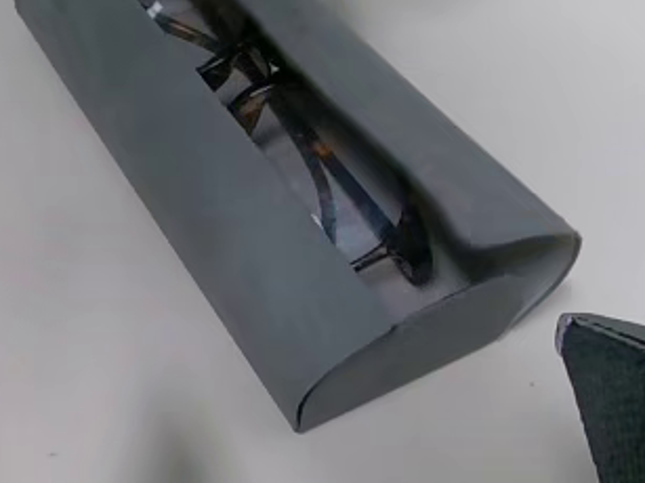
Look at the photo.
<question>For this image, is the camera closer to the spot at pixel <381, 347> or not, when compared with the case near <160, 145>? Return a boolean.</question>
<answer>true</answer>
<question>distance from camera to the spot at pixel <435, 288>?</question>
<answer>17.0 cm</answer>
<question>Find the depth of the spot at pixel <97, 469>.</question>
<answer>15.3 cm</answer>
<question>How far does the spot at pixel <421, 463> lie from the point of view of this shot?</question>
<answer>17.1 cm</answer>
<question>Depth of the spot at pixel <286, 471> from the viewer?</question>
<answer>16.3 cm</answer>
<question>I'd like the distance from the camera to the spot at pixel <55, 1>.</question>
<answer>21.2 cm</answer>
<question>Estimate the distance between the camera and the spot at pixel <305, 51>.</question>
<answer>20.4 cm</answer>
